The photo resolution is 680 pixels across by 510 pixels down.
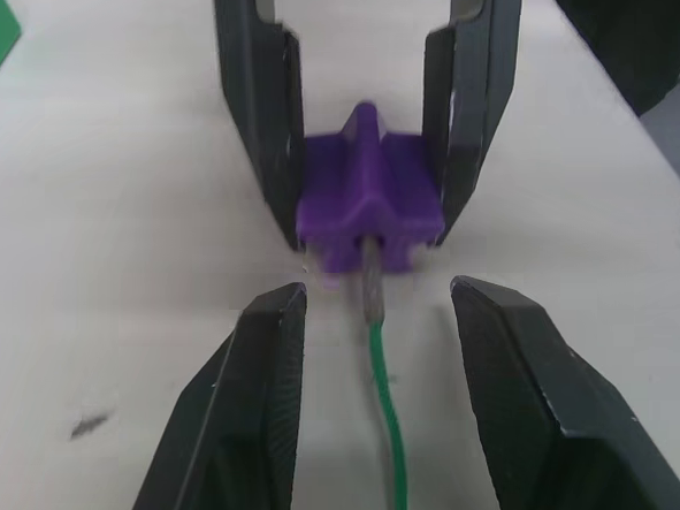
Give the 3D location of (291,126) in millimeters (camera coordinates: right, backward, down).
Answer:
(-10, -93, -27)

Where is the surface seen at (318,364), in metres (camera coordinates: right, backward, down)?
(-0.005, -0.099, 0.024)

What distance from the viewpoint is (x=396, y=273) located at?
4.40 inches

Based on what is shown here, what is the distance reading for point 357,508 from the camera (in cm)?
8.3

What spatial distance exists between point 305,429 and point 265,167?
0.054 metres

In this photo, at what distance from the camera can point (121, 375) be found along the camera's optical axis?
0.096m

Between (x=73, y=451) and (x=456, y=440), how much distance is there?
2.97 inches

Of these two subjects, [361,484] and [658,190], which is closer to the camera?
[361,484]

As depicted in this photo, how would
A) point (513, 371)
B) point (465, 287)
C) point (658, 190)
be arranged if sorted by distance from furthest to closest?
point (658, 190)
point (465, 287)
point (513, 371)

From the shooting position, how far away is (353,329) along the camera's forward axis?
0.104 m

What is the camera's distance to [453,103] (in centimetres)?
9.0

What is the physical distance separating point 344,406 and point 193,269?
4.9 centimetres

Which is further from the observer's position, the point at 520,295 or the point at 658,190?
the point at 658,190

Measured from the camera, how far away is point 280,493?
0.064 meters

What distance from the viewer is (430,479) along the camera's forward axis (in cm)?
8.6

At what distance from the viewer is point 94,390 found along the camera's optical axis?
94 millimetres

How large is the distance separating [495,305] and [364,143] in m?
0.043

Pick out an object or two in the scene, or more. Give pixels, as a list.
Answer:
- lace [397,441]
